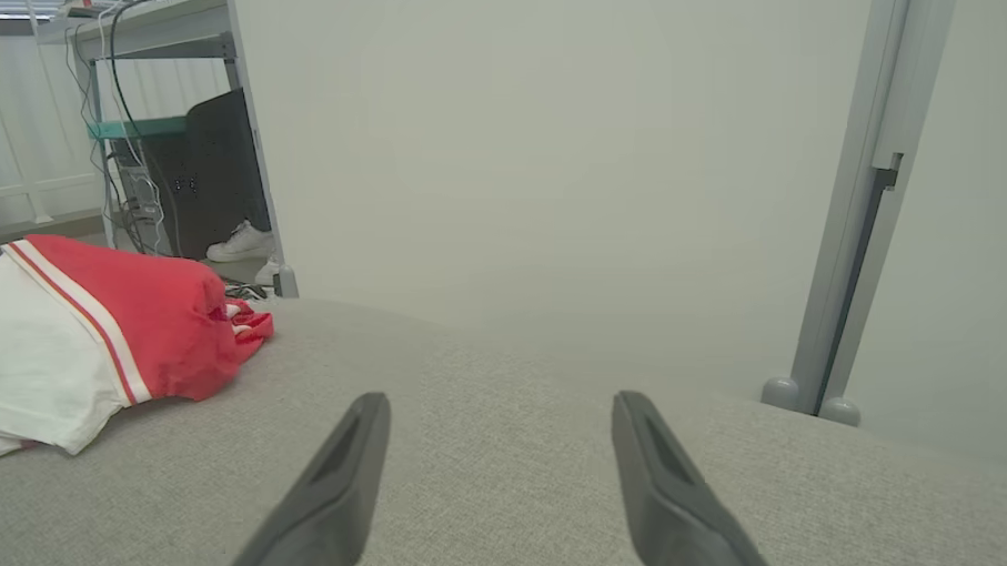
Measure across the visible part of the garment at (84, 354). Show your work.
Real size ≈ 15.8 cm
Edges: (6, 451), (164, 257)
Apparent size = √((164 - 6)² + (451 - 257)²) = 250 px
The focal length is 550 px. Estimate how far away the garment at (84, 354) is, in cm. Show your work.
Depth = focal length × real size / apparent size = 550 × 15.8 / 250 = 34.8 cm
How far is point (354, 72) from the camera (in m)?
0.84
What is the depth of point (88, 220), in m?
2.37
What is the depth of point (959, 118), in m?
0.46
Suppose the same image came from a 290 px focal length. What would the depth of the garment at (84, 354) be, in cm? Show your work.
Depth = focal length × real size / apparent size = 290 × 15.8 / 250 = 18.3 cm
